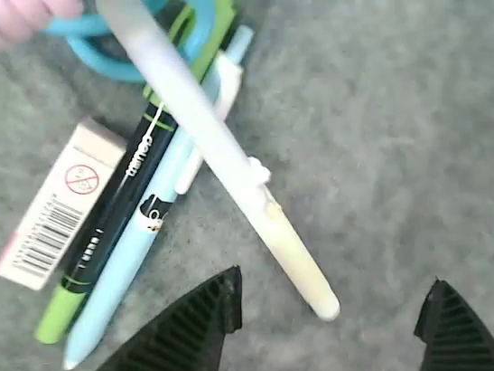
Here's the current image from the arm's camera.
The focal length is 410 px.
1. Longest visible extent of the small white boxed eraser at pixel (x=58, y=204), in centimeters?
5.8
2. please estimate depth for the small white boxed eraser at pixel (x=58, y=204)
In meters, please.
0.130
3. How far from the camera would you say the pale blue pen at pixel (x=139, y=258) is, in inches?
5.9
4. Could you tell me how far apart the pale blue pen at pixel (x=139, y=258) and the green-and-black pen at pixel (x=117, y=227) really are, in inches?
0.5
